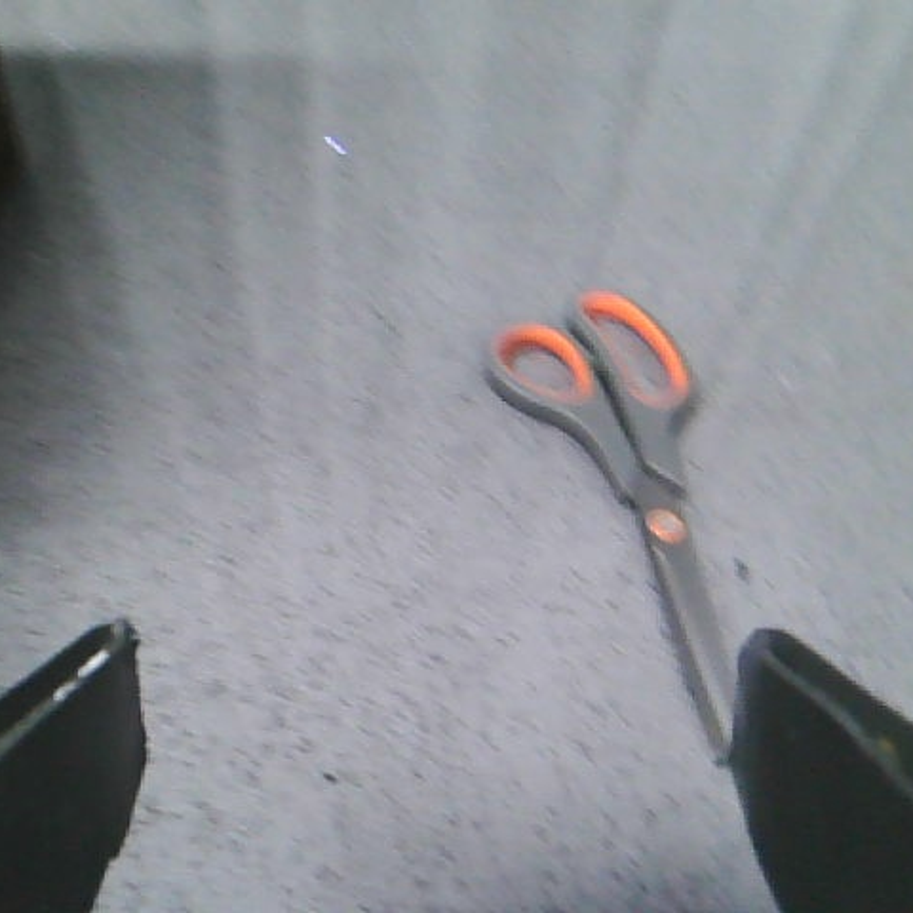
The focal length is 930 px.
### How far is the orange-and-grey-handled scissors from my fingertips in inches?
9.6

